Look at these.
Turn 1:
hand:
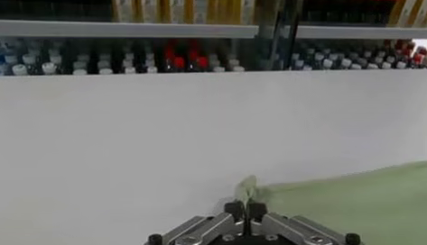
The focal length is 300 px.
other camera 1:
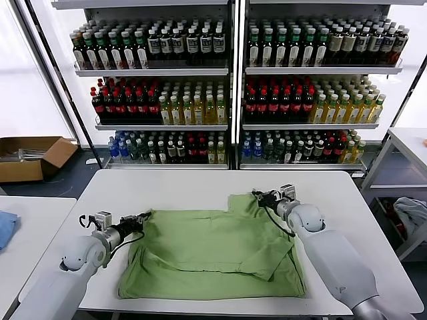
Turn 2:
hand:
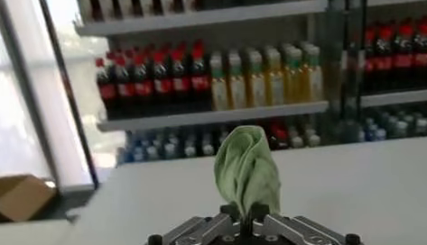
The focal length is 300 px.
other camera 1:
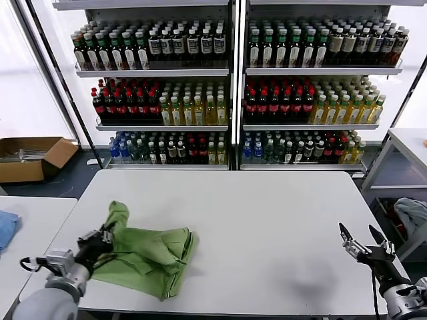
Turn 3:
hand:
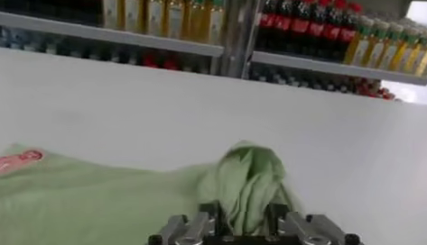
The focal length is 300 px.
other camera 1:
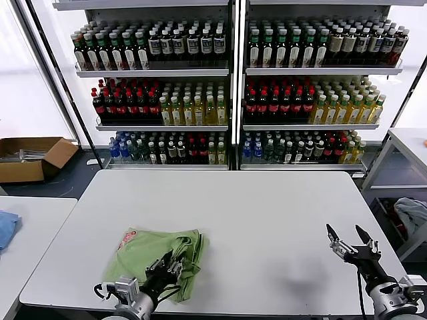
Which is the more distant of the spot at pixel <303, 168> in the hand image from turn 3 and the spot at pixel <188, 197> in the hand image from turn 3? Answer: spot at pixel <303, 168> in the hand image from turn 3
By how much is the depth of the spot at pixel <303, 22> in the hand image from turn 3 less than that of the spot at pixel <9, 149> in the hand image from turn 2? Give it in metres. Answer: 0.801
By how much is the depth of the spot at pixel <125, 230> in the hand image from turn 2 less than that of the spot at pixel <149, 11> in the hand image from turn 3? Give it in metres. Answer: 0.608
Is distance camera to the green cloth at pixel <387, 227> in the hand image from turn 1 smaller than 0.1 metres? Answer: no
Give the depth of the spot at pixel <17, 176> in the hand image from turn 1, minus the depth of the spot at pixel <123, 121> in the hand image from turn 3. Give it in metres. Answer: -0.168
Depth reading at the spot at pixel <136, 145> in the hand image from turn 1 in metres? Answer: 0.285
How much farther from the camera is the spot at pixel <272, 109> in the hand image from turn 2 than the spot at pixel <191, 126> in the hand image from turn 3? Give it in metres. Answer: 0.691
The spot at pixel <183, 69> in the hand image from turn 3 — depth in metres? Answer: 1.294
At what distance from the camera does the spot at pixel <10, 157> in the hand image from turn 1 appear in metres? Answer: 0.257
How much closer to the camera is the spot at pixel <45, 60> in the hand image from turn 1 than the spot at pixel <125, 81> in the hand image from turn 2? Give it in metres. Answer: 0.167
